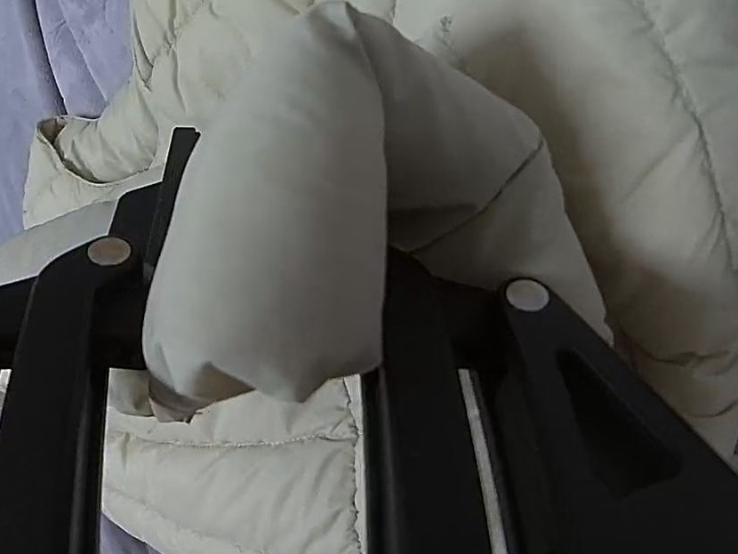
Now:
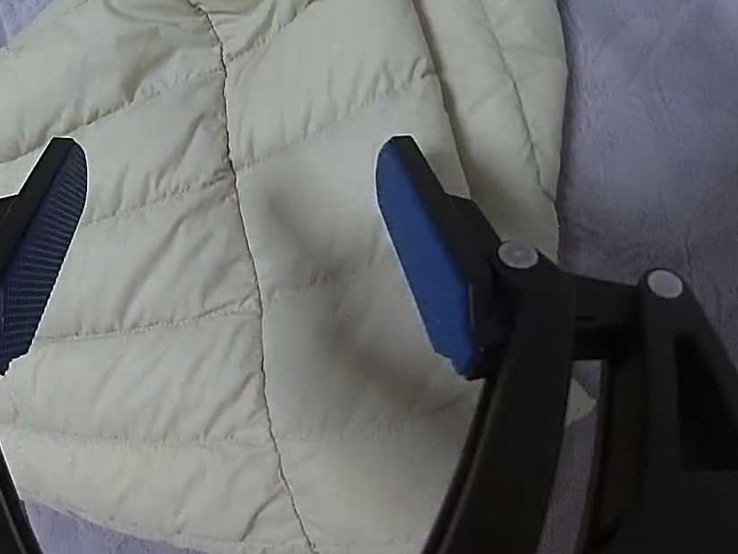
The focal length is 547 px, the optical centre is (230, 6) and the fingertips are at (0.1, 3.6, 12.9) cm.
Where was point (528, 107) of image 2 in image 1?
[718, 162]
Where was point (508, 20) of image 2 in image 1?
[681, 21]
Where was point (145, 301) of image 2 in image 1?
[232, 419]
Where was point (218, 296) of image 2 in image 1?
[305, 423]
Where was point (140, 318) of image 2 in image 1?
[229, 437]
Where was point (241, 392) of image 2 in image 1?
[330, 526]
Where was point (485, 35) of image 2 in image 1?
[650, 54]
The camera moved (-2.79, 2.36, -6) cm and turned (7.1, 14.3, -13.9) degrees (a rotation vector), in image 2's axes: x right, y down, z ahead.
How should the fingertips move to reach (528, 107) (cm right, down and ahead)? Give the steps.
In image 1: (718, 162)
Lens distortion: too large to triangulate
Depth by eye ≈ 13.7 cm
Right of the camera ≈ 8.5 cm
Down from the camera ≈ 2.9 cm
Offset = (right, down, depth) - fingertips = (8.5, 2.9, 13.7) - (0.1, 3.6, 12.9) = (8.4, -0.7, 0.8) cm
Between the fingers? no
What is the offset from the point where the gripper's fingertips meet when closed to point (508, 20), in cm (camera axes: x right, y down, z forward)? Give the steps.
In image 1: (681, 21)
Lens distortion: too large to triangulate
Depth by eye ≈ 15.1 cm
Right of the camera ≈ 8.5 cm
Down from the camera ≈ 0.4 cm
Offset = (right, down, depth) - fingertips = (8.5, 0.4, 15.1) - (0.1, 3.6, 12.9) = (8.4, -3.2, 2.2) cm
Between the fingers? no
